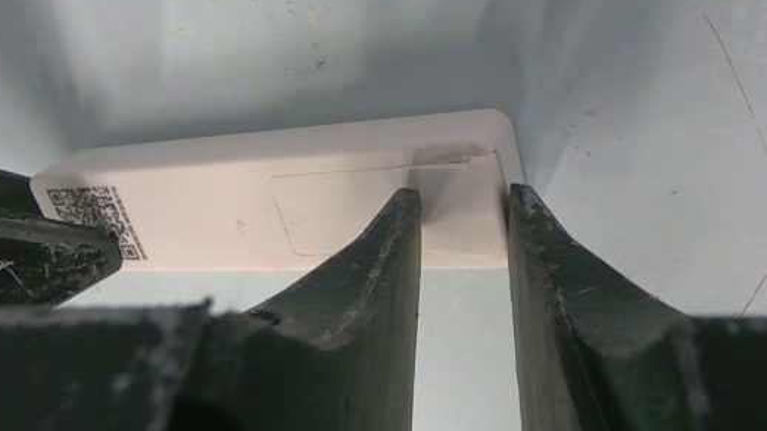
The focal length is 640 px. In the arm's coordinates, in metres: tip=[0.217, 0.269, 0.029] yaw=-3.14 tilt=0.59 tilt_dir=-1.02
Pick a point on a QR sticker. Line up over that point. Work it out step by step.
QR sticker: at (90, 206)
Going straight down, the gripper lands at: (463, 200)
Offset right in the picture ≈ -0.113 m
Offset up in the picture ≈ -0.020 m
Picture right, in the arm's axes = (cos(yaw), sin(yaw)) = (cos(-3.14), sin(-3.14)) = (-1.000, -0.002)
Picture up, in the arm's axes = (-sin(yaw), cos(yaw)) = (0.002, -1.000)
Move = offset right × picture right + offset up × picture up = -0.113 × (-1.000, -0.002) + (-0.020) × (0.002, -1.000) = (0.113, 0.020) m
Target = tip + move = (0.217, 0.269) + (0.113, 0.020) = (0.330, 0.289) m
Length of the move = √(0.113² + 0.020²) = 0.115 m
Lined up to begin with (within 0.02 m)? 0.115 ≥ 0.02, so no
